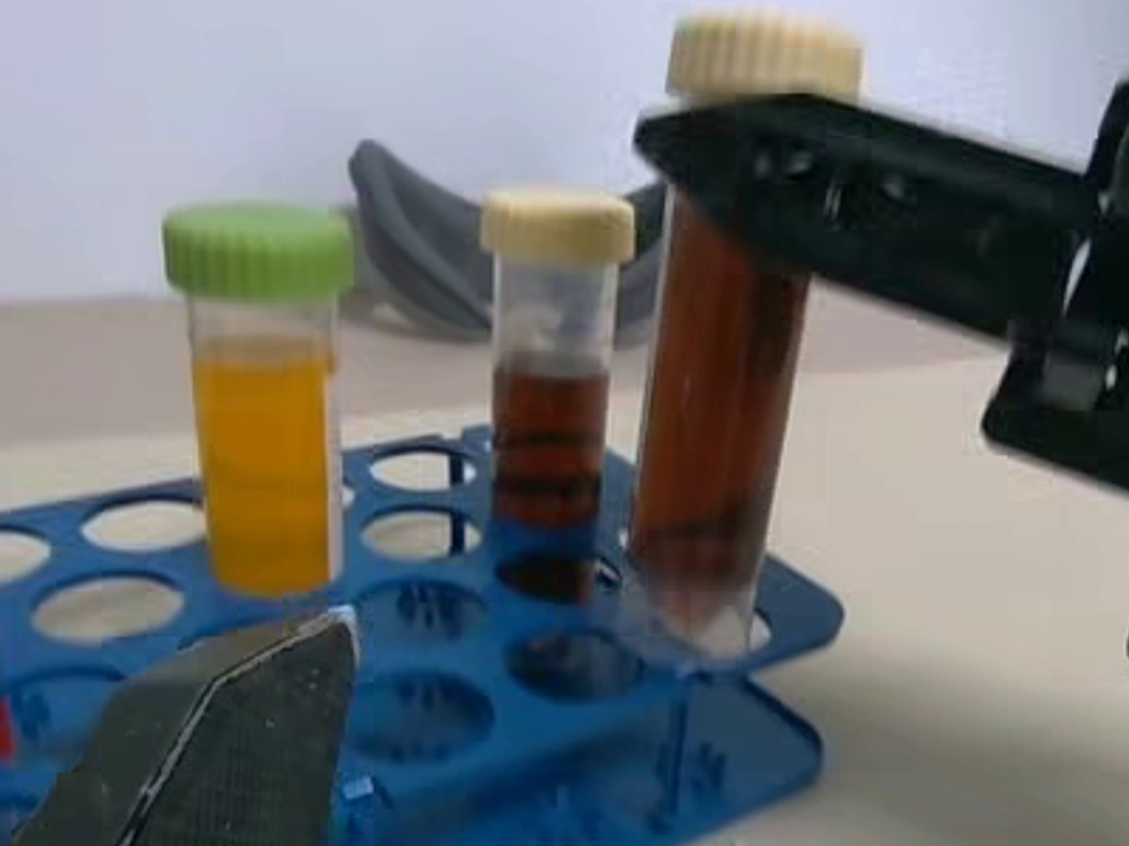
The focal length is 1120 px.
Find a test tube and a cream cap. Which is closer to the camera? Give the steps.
Test tube: pixel (258, 270), depth ≈ 20.4 cm
Cream cap: pixel (561, 227), depth ≈ 24.6 cm
Compare the depths: 20.4 < 24.6
Closer to the camera: test tube
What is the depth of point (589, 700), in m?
0.215
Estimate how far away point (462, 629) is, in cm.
23.9
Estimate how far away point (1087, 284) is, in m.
0.156
